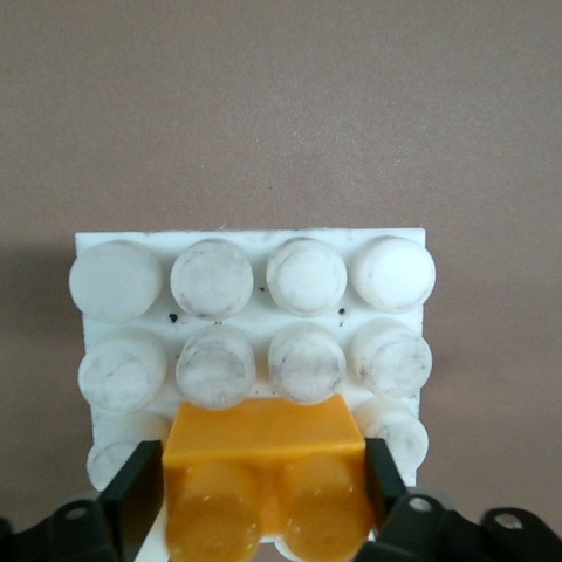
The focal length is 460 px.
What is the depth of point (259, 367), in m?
0.169
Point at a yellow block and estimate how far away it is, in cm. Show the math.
Position in the image: (266, 440)
Endpoints: (166, 484), (367, 477)
Apparent size = √((367 - 166)² + (484 - 477)²) = 201 px
Physical size ≈ 5.9 cm
Distance from the camera = focal length · physical size / apparent size = 460 · 5.9 / 201 = 13.5 cm
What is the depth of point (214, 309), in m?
0.150
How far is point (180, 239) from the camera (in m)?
0.162
